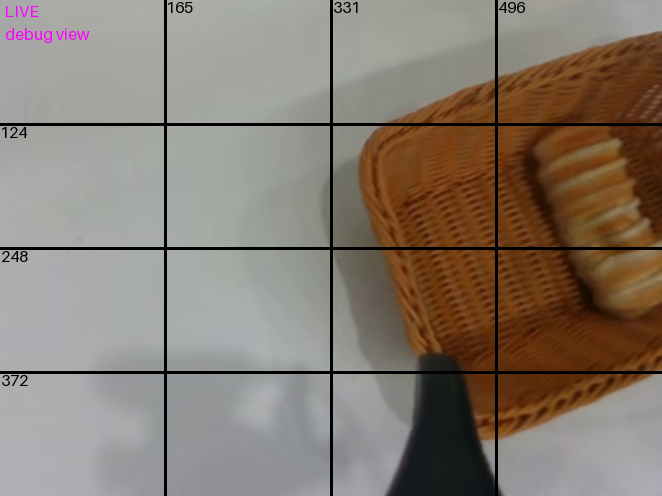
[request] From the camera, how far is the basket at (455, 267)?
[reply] 16.8 in
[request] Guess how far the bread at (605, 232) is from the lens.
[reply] 16.1 in
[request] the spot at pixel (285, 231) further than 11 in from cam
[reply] Yes
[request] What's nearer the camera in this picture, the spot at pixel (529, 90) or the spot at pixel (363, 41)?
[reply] The spot at pixel (529, 90)
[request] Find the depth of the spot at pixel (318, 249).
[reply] 17.1 in
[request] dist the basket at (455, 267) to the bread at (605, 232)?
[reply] 3.8 in
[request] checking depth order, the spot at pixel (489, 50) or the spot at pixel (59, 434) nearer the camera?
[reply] The spot at pixel (59, 434)
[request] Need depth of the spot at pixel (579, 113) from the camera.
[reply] 17.0 in
